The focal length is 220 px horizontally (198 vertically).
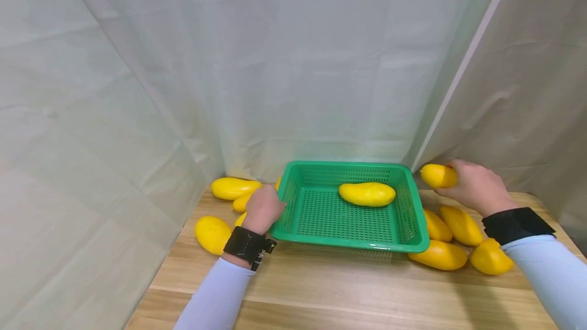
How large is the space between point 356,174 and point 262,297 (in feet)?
1.368

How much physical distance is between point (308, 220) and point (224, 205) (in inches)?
11.06

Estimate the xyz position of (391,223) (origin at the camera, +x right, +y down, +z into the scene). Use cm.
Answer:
(24.1, 17.5, 58.5)

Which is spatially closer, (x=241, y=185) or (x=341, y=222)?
(x=341, y=222)

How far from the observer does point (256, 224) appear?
1.325 ft

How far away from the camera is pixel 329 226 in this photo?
59.3 cm

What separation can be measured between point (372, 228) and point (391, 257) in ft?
0.284

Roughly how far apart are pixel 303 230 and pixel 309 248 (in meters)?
0.053

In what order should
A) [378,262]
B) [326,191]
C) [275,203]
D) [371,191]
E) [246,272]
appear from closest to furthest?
[246,272]
[275,203]
[378,262]
[371,191]
[326,191]

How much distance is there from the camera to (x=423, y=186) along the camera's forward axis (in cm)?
66.1

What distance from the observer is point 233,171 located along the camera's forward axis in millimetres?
691

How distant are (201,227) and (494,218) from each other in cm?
61.5

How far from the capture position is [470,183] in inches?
16.82

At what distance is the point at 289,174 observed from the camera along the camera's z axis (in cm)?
62.6

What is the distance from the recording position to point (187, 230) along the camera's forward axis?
0.624 meters

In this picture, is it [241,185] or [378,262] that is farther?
[241,185]

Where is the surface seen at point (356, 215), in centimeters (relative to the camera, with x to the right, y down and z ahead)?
(15.3, 15.9, 61.2)

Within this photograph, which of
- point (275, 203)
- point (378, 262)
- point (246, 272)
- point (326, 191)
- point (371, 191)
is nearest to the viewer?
point (246, 272)

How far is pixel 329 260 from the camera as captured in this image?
1.756 ft

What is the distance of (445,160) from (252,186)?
0.559 metres

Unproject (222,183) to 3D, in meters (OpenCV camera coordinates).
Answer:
(-0.254, 0.063, 0.681)

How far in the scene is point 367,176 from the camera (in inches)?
24.77
